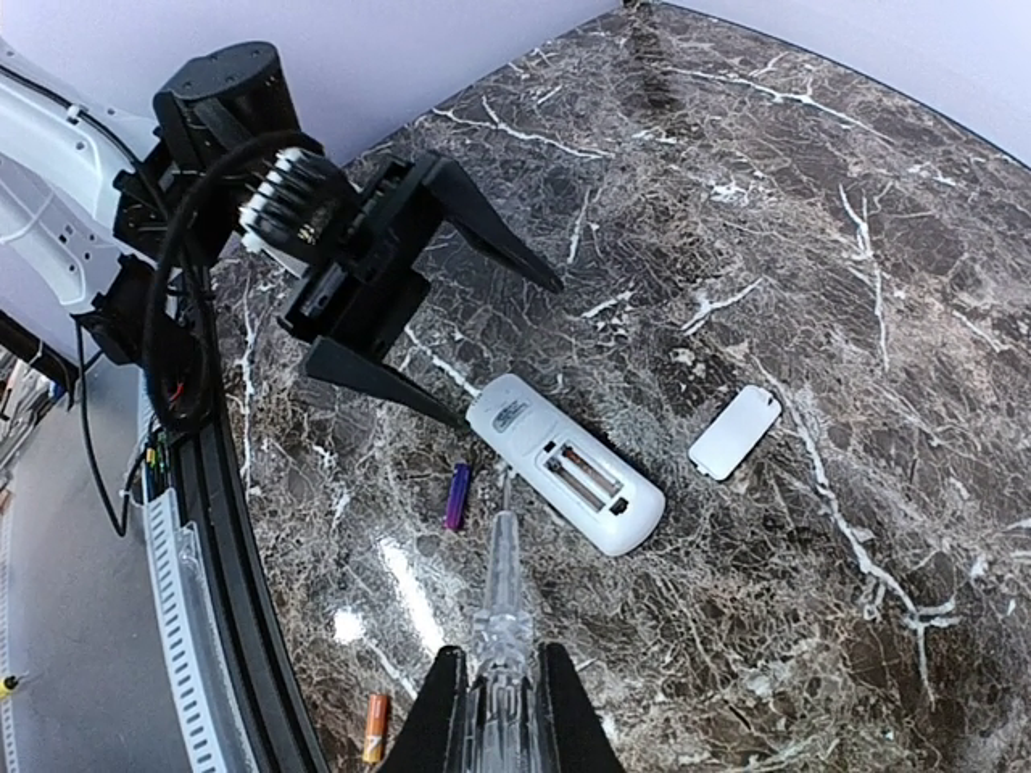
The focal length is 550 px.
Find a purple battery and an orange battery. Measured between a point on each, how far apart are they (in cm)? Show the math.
Purple battery: pixel (459, 495), depth ≈ 33.9 cm
Orange battery: pixel (374, 730), depth ≈ 27.7 cm
Gap in the image plane ≈ 14.3 cm
Depth gap = 33.9 - 27.7 = 6.2 cm
Straight-line distance = √(gap in the image plane² + depth gap²) = √(14.3² + 6.2²) = 15.6 cm
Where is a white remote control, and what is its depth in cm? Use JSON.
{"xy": [564, 464], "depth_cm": 31.2}
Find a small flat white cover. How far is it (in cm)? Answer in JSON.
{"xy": [737, 432], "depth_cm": 29.7}
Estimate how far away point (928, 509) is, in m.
0.235
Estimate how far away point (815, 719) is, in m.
0.208
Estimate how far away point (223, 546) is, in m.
0.395
